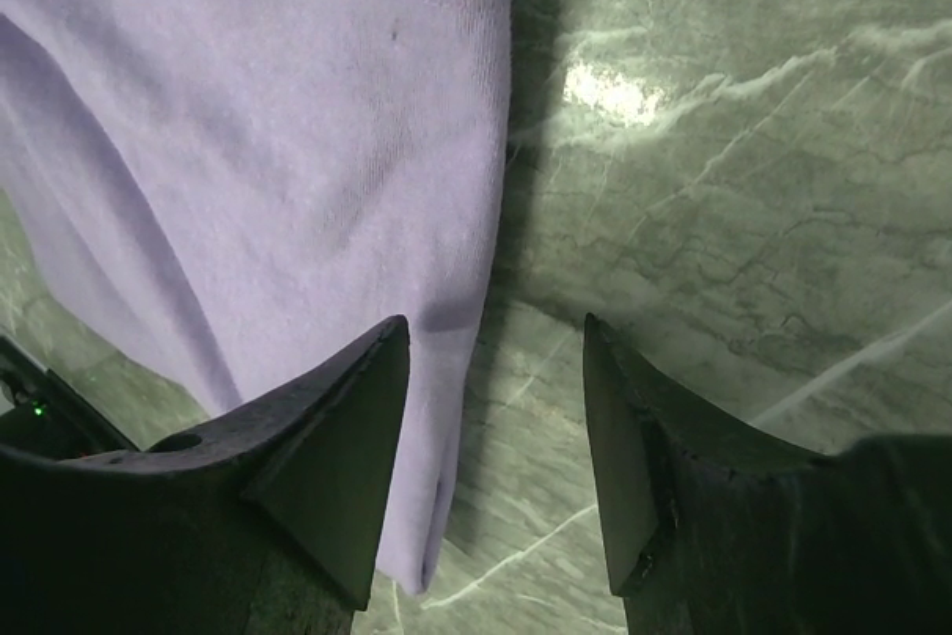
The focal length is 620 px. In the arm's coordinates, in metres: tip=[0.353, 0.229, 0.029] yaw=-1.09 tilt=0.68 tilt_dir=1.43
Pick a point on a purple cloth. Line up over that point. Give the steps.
Purple cloth: pixel (256, 73)
Spot straight below the gripper: (526, 303)
Error right in the image ≈ -0.069 m
Error up in the image ≈ 0.054 m
Image right, in the arm's axes = (cos(yaw), sin(yaw)) = (cos(-1.09), sin(-1.09)) = (0.462, -0.887)
Image up, in the arm's axes = (-sin(yaw), cos(yaw)) = (0.887, 0.462)
Move = error right * image right + error up * image up = -0.069 * (0.462, -0.887) + 0.054 * (0.887, 0.462) = (0.016, 0.086) m
New position = tip + move = (0.353, 0.229) + (0.016, 0.086) = (0.369, 0.315) m
Length of the move = sqrt(0.016^2 + 0.086^2) = 0.087 m
Lined up before moving (within 0.02 m)? 0.087 >= 0.02, so no
